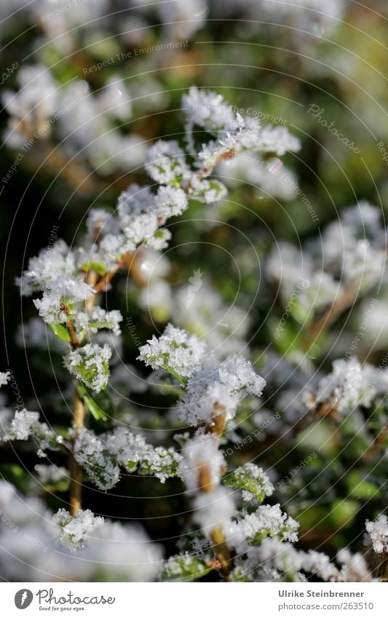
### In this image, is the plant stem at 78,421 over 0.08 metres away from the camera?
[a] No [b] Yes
b

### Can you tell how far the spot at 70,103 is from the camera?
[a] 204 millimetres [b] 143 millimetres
a

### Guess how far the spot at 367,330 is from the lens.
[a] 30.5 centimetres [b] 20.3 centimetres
b

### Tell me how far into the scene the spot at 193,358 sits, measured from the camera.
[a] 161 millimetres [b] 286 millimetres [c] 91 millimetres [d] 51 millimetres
a

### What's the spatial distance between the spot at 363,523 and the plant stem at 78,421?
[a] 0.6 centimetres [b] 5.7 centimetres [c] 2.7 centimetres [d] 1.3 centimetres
b

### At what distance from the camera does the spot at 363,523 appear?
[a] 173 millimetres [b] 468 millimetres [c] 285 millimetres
a

